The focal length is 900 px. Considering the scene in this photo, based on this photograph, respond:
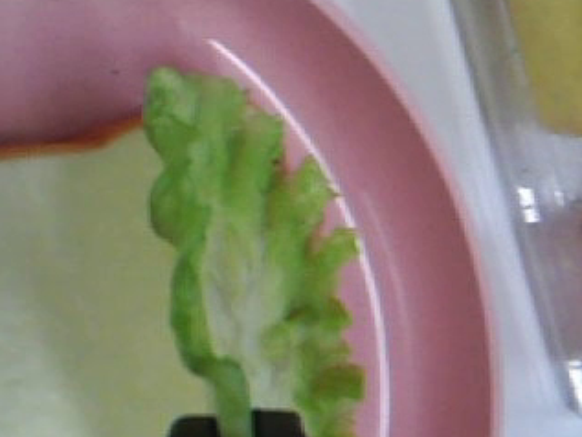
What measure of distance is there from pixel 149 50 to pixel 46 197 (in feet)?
0.151

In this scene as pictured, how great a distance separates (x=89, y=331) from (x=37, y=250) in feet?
0.059

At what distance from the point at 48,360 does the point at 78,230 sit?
0.024 m

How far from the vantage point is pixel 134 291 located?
6.65 inches

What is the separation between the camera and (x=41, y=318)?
0.159 m

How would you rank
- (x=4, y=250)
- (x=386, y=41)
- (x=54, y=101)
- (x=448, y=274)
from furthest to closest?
1. (x=386, y=41)
2. (x=448, y=274)
3. (x=54, y=101)
4. (x=4, y=250)

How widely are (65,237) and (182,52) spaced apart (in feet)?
0.176

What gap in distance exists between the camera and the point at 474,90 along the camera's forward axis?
26.6 centimetres

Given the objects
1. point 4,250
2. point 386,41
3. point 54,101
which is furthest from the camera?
point 386,41

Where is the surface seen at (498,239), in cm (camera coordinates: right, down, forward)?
(6.1, 0.6, 27.4)

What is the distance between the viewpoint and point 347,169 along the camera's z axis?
211 mm

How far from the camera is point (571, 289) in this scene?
272 mm

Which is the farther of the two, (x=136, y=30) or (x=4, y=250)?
(x=136, y=30)

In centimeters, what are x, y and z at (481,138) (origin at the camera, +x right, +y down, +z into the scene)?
(5.5, -2.3, 26.8)

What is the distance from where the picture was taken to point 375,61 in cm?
19.6

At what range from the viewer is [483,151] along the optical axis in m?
0.269

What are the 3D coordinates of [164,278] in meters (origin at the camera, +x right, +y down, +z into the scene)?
(-0.024, 0.011, 0.172)

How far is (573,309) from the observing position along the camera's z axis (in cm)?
27.4

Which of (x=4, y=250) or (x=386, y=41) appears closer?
(x=4, y=250)

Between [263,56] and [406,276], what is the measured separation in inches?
2.60

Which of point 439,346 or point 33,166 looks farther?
point 439,346

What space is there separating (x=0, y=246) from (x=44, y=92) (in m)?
0.040

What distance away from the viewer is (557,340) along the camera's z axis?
283 mm
